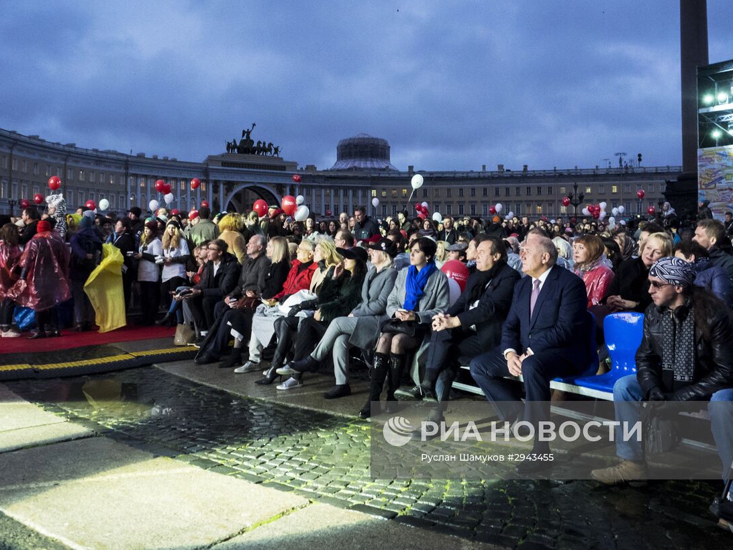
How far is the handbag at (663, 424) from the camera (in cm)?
430.5
